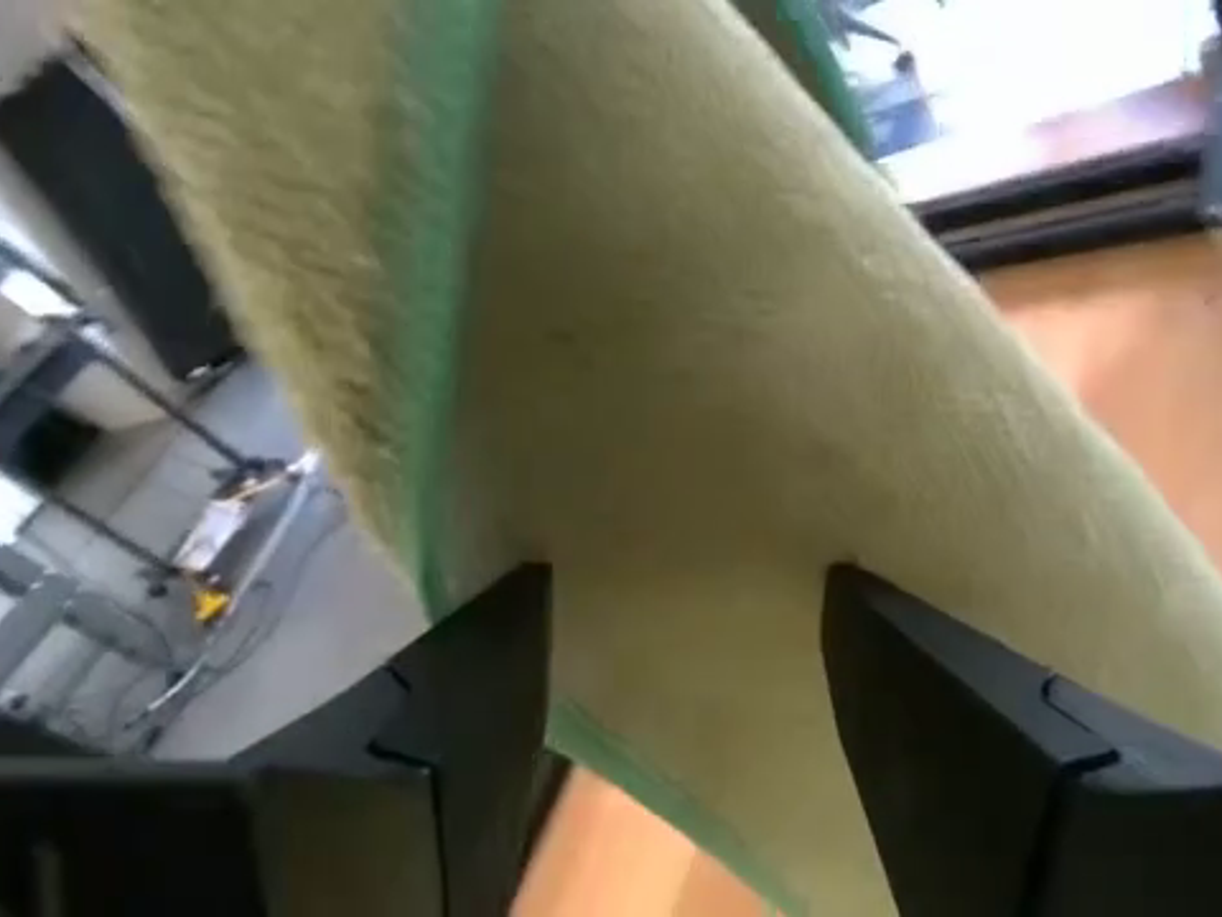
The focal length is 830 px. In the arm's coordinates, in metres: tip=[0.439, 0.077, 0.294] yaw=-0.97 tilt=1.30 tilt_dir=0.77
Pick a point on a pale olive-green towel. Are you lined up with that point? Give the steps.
Pale olive-green towel: at (645, 360)
Spot straight below the gripper: (709, 624)
Offset right in the picture ~ 0.010 m (measured in the arm's xy plane; from this camera angle, the point appears left of the landing spot)
Offset up in the picture ~ 0.014 m
Picture right, in the arm's axes = (cos(yaw), sin(yaw)) = (cos(-0.97), sin(-0.97)) = (0.565, -0.825)
Picture up, in the arm's axes = (-sin(yaw), cos(yaw)) = (0.825, 0.565)
Move = offset right * picture right + offset up * picture up = 0.010 * (0.565, -0.825) + 0.014 * (0.825, 0.565) = (0.017, 0.000) m
New position = tip + move = (0.439, 0.077) + (0.017, 0.000) = (0.456, 0.077) m
Length of the move = sqrt(0.017**2 + 0.000**2) = 0.017 m
Lined up (within 0.02 m)? 0.017 < 0.02, so yes
